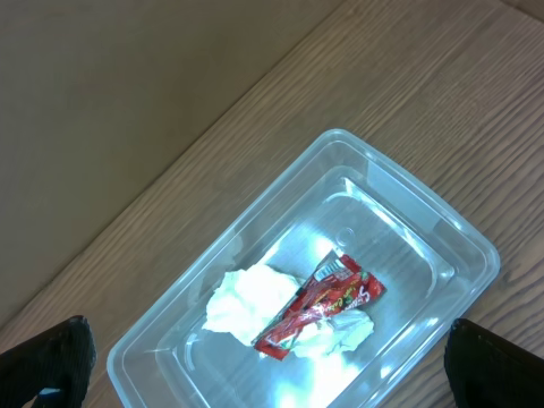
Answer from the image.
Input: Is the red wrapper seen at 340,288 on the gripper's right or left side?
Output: right
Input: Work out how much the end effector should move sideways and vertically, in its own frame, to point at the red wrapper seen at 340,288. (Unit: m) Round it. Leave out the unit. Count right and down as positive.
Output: [0.07, 0.16]
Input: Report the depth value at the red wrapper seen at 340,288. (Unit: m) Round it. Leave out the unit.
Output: 0.36
